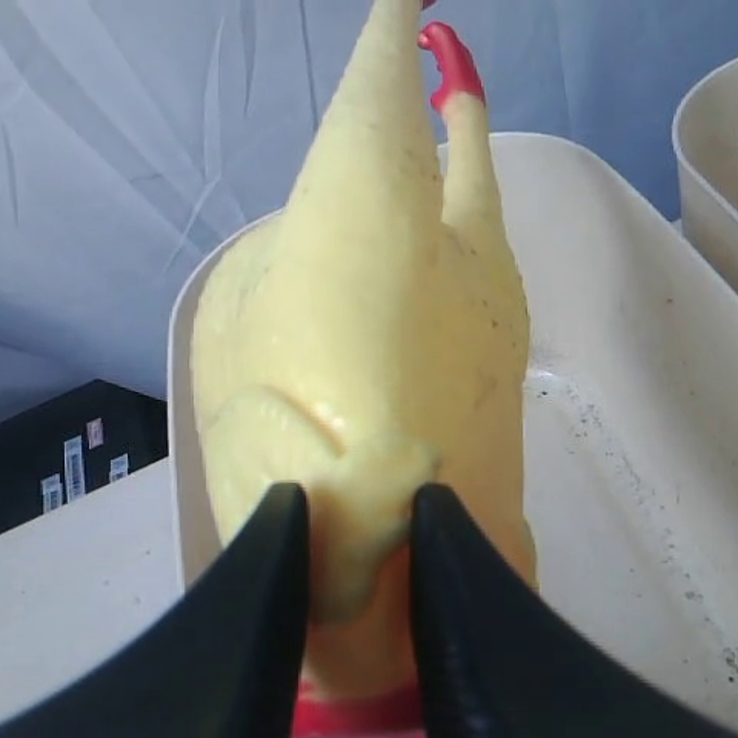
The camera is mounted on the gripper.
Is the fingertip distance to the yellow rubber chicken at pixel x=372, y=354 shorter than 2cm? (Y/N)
N

